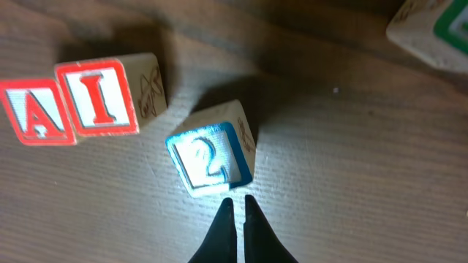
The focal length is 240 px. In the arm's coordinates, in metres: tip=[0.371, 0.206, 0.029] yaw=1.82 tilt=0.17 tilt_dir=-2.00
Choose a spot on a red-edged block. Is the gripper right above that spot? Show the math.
Red-edged block: at (30, 96)
Spot straight below the gripper: (241, 171)
Gap right in the picture ≈ -0.084 m
Gap up in the picture ≈ 0.046 m
Picture right, in the arm's axes = (cos(yaw), sin(yaw)) = (cos(1.82), sin(1.82)) = (-0.247, 0.969)
Picture up, in the arm's axes = (-sin(yaw), cos(yaw)) = (-0.969, -0.247)
Move = gap right × picture right + gap up × picture up = -0.084 × (-0.247, 0.969) + 0.046 × (-0.969, -0.247) = (-0.024, -0.093) m
Target = tip + move = (0.371, 0.206) + (-0.024, -0.093) = (0.347, 0.113) m
Length of the move = √((-0.024)² + (-0.093)²) = 0.096 m
Lined up (within 0.02 m)? 0.096 ≥ 0.02, so no
